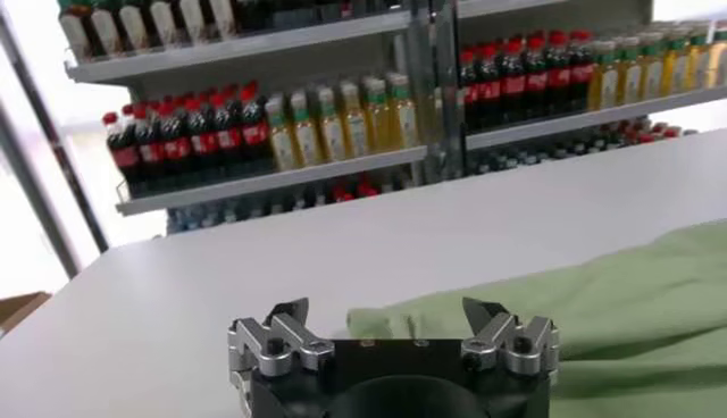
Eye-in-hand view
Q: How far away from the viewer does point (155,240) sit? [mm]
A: ~550 millimetres.
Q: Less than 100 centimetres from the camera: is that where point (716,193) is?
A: Yes.
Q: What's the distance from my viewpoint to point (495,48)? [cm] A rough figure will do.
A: ~107 centimetres.
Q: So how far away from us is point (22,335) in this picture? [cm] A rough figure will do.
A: ~38 centimetres.
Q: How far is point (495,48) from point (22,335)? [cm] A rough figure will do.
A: ~117 centimetres.
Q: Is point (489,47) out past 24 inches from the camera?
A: Yes.
